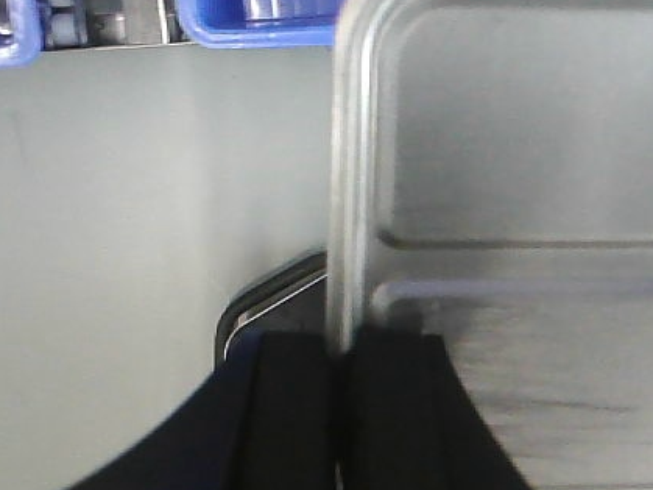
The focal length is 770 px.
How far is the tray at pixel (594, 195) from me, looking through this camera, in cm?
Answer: 12.1 centimeters.
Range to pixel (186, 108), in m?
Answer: 0.941 meters.
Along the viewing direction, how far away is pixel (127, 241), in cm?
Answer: 97.6 centimeters.
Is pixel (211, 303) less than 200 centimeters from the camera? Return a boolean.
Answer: True
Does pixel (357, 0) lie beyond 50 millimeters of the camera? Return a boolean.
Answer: True
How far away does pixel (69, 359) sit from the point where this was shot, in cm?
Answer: 99.1 centimeters.
